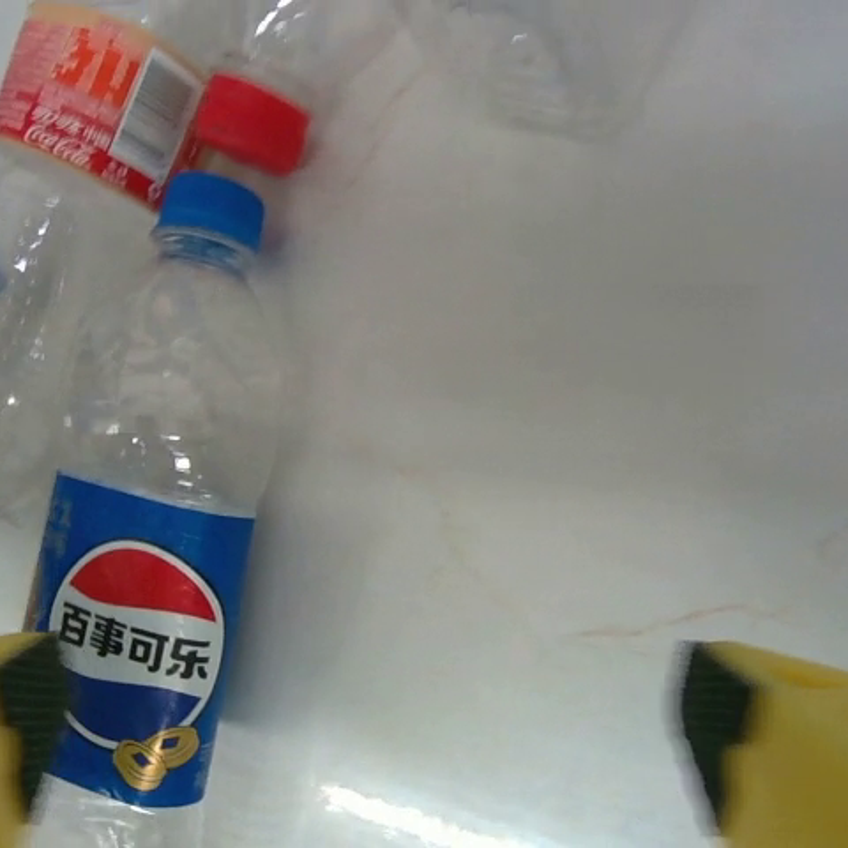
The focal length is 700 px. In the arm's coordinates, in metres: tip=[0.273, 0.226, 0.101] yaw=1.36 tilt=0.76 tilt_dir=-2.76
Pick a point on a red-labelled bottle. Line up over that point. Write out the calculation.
Red-labelled bottle: pixel (85, 89)
Spot straight below the gripper: (538, 609)
Offset right in the image ≈ -0.109 m
Offset up in the image ≈ 0.140 m
Image right, in the arm's axes = (cos(yaw), sin(yaw)) = (cos(1.36), sin(1.36)) = (0.209, 0.978)
Image up, in the arm's axes = (-sin(yaw), cos(yaw)) = (-0.978, 0.209)
Move = offset right * image right + offset up * image up = -0.109 * (0.209, 0.978) + 0.140 * (-0.978, 0.209) = (-0.160, -0.077) m
Target = tip + move = (0.273, 0.226) + (-0.160, -0.077) = (0.113, 0.149) m
Length of the move = sqrt((-0.160)^2 + (-0.077)^2) = 0.178 m
Lined up before the move (within 0.02 m)? 0.178 >= 0.02, so no
